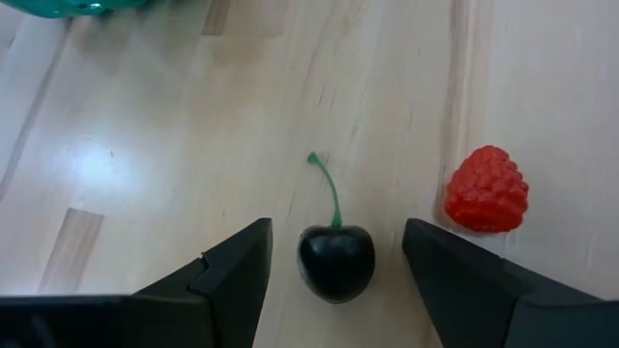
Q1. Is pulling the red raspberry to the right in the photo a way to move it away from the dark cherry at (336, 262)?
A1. yes

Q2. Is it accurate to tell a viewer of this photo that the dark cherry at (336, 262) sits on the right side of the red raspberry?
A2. no

